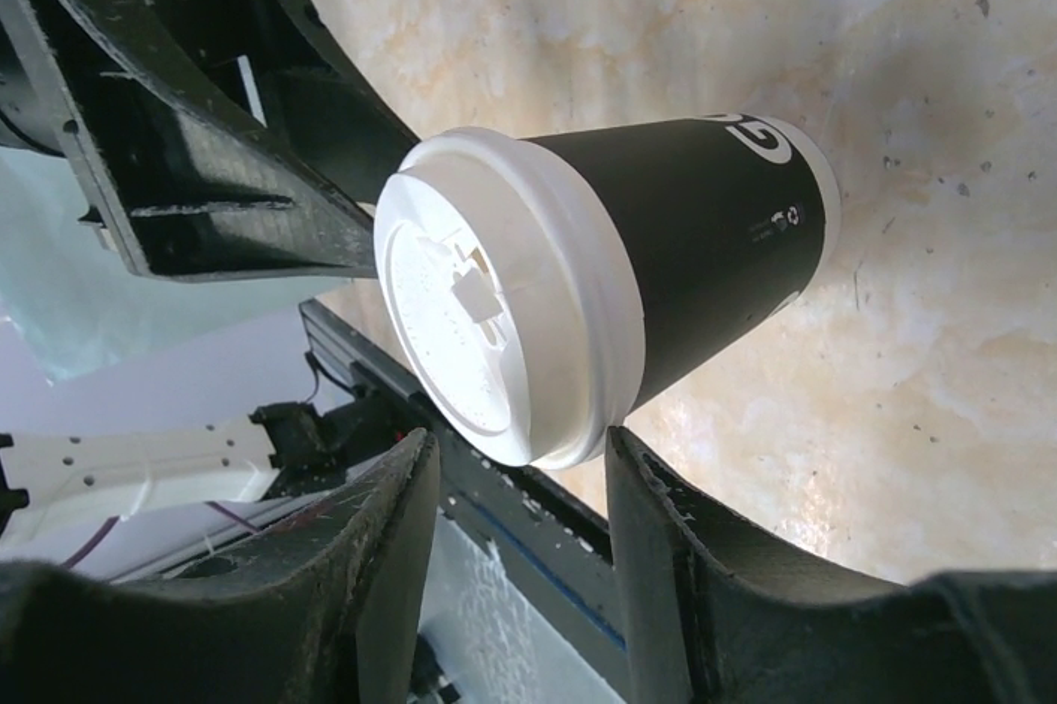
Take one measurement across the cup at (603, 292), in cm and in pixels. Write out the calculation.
Real size ≈ 12.1 cm
Opposite edges: (388, 304), (808, 282)
Size in the image = √((808 - 388)² + (304 - 282)²) = 421 px
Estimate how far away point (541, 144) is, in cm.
14.7
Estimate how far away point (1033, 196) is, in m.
0.153
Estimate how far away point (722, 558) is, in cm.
7.6
